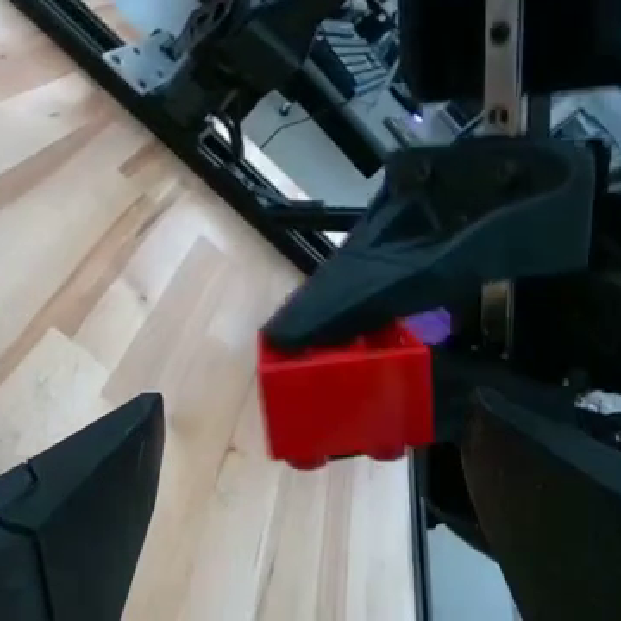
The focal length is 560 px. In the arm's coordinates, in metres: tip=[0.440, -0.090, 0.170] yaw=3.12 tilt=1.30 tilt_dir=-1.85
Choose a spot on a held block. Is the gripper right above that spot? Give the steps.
Held block: pixel (347, 395)
Spot straight below the gripper: (313, 413)
Error right in the image ≈ 0.002 m
Error up in the image ≈ 0.001 m
Image right, in the arm's axes = (cos(yaw), sin(yaw)) = (cos(3.12), sin(3.12)) = (-1.000, 0.022)
Image up, in the arm's axes = (-sin(yaw), cos(yaw)) = (-0.022, -1.000)
Move = error right × image right + error up × image up = 0.002 × (-1.000, 0.022) + 0.001 × (-0.022, -1.000) = (-0.002, -0.001) m
New position = tip + move = (0.440, -0.090) + (-0.002, -0.001) = (0.438, -0.091) m
Length of the move = √((-0.002)² + (-0.001)²) = 0.002 m
Lined up (within 0.02 m)? 0.002 < 0.02, so yes
